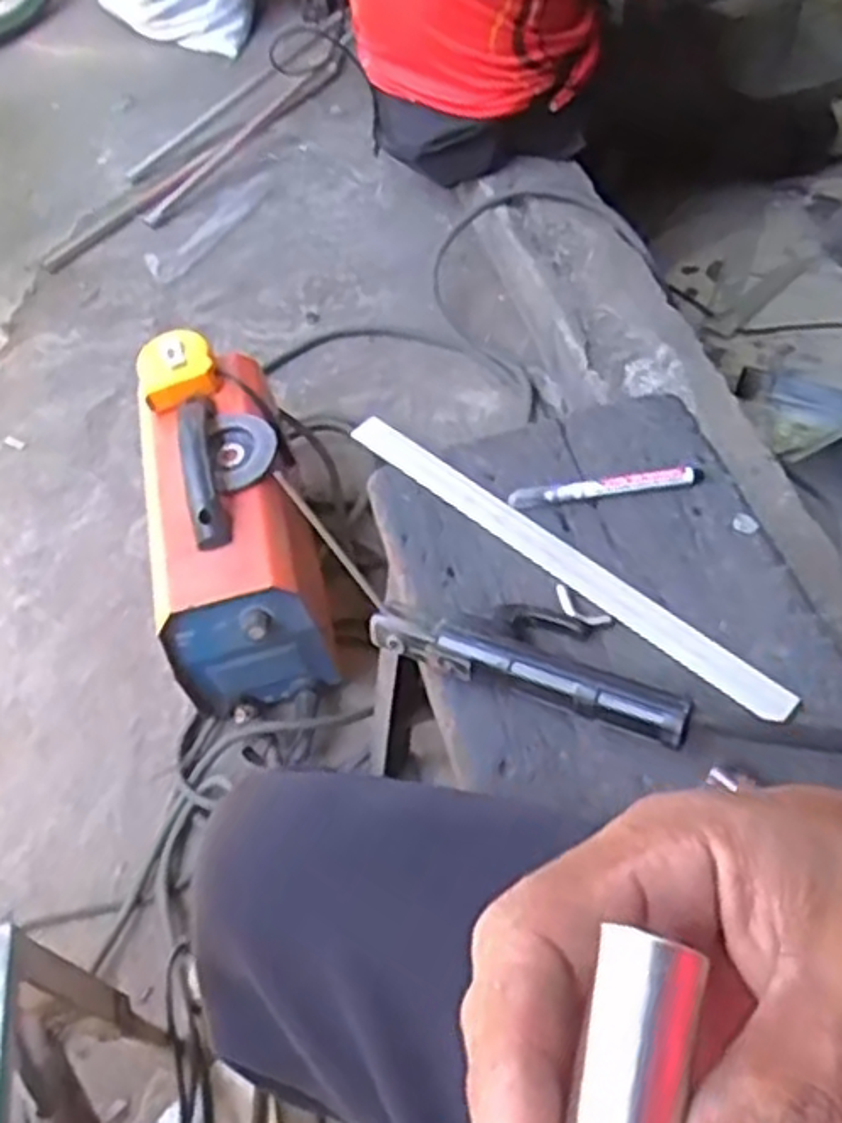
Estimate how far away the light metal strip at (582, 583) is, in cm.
67.0
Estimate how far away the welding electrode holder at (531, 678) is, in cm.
60.3
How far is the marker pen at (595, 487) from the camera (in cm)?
69.5
